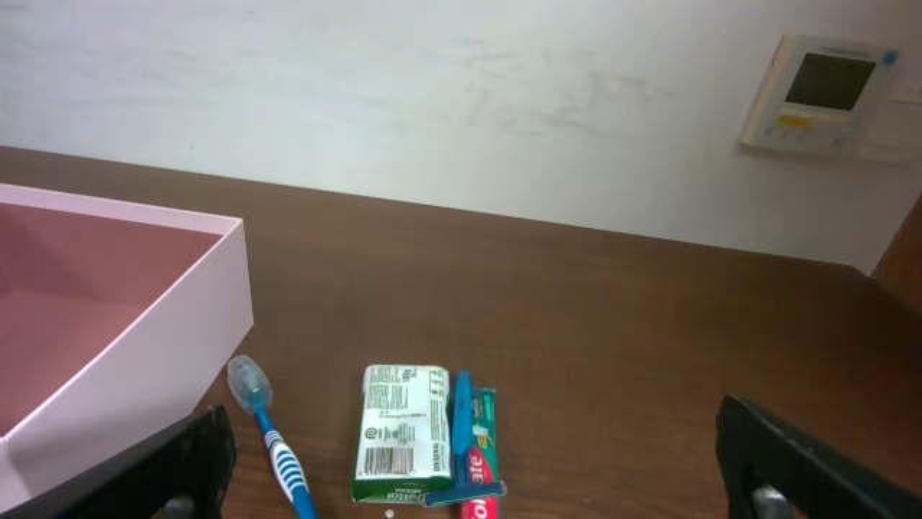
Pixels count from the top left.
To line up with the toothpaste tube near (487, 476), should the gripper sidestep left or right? right
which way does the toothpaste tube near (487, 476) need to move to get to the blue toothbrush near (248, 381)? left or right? left
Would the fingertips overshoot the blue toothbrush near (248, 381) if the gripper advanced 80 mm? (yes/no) no
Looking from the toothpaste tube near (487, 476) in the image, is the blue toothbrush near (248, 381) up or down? up
